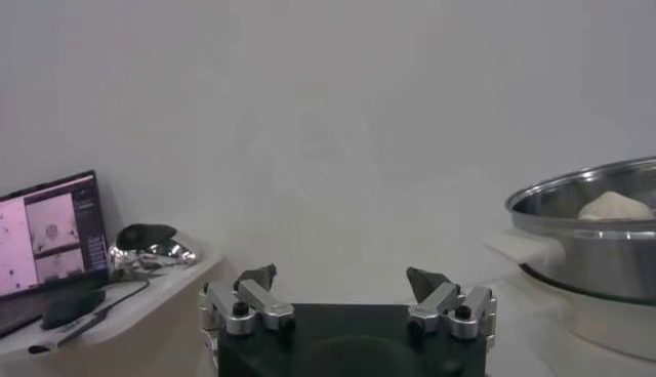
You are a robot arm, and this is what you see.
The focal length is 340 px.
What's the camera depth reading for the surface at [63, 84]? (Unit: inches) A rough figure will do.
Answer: 31 inches
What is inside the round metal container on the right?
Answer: A pale, rounded lump that looks like a steamed bun is inside it.
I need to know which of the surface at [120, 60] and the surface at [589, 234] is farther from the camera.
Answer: The surface at [120, 60]
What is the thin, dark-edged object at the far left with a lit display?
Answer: It is an open laptop.
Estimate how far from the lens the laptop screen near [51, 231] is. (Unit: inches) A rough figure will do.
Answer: 31 inches
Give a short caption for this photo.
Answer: Robot gripper facing a plain wall
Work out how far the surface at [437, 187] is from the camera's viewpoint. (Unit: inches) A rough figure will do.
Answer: 28 inches
